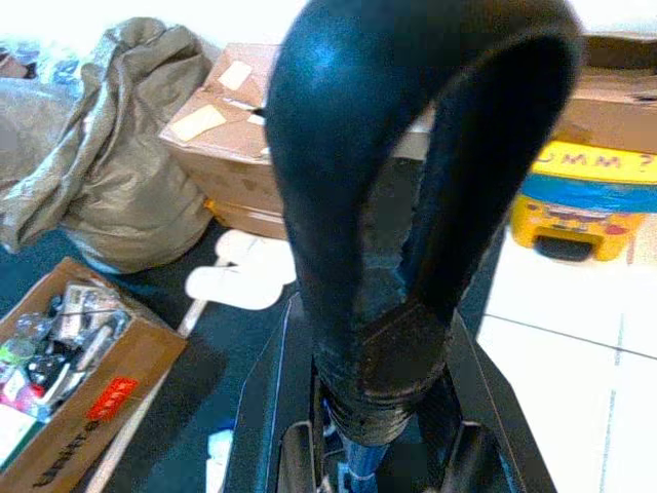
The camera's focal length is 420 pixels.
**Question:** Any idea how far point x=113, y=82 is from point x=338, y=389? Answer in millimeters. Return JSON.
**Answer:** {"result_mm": 979}

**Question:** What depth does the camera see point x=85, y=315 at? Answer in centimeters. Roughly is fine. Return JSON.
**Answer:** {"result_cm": 103}

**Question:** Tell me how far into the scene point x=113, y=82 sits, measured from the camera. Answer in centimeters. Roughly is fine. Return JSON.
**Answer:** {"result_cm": 86}

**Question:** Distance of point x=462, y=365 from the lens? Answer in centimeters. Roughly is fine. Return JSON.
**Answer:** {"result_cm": 7}

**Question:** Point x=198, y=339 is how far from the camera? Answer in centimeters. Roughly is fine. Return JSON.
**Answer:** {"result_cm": 100}

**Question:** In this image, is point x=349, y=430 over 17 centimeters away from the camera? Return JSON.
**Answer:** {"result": false}

